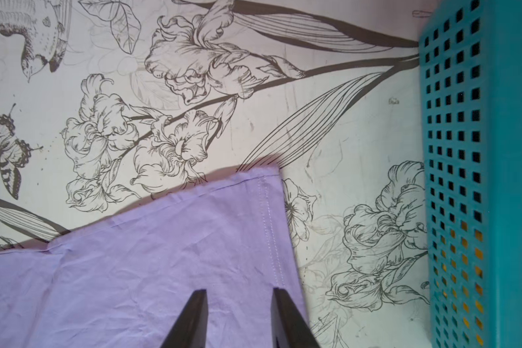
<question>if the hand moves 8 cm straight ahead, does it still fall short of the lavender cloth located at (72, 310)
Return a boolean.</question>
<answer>True</answer>
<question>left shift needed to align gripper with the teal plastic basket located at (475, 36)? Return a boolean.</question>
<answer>False</answer>
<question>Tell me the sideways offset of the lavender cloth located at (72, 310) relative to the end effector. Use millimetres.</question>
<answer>Left by 192 mm.</answer>
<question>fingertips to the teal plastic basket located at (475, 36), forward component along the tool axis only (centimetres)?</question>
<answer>7.0 cm.</answer>
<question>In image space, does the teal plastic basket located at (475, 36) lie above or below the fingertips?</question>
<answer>Above.</answer>
